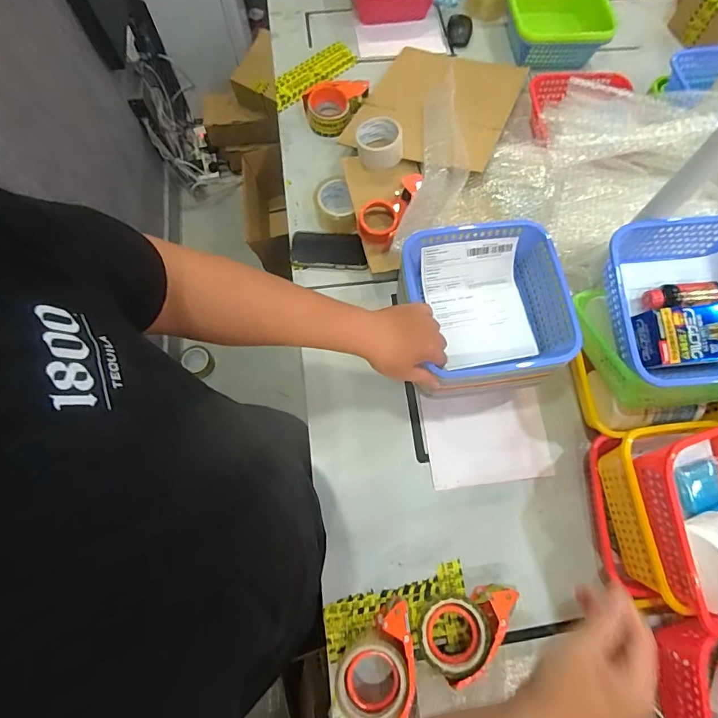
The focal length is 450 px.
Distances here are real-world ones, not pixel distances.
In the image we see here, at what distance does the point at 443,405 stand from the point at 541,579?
0.993 feet

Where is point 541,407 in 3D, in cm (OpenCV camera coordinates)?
(32.2, 8.4, 77.2)

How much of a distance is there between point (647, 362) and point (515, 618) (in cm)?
42.1

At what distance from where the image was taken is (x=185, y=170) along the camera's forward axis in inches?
64.18

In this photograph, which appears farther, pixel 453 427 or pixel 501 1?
pixel 501 1

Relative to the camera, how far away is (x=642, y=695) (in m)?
0.32

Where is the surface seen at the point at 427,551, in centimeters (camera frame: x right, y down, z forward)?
(10.9, 30.0, 70.1)

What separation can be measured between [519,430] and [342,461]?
1.006ft

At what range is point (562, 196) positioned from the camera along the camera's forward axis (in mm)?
776

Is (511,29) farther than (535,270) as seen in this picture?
Yes

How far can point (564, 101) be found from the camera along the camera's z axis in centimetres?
77.8

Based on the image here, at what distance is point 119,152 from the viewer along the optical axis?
52.28 inches

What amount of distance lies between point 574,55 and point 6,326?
122.4 cm

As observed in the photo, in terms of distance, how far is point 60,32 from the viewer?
104.3 centimetres

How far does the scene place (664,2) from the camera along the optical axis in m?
1.11

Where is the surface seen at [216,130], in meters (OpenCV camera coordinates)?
(-0.553, -0.898, 1.756)

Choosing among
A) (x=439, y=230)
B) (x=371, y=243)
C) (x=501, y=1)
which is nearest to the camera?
(x=439, y=230)

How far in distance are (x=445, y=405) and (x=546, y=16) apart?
1017 millimetres

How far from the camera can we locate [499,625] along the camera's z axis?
0.61 m

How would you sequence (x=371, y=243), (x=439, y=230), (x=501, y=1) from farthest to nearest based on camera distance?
(x=501, y=1)
(x=371, y=243)
(x=439, y=230)

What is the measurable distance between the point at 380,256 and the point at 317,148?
33.1cm

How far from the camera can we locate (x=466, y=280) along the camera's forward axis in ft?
2.31

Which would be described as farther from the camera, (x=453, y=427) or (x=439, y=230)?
(x=453, y=427)
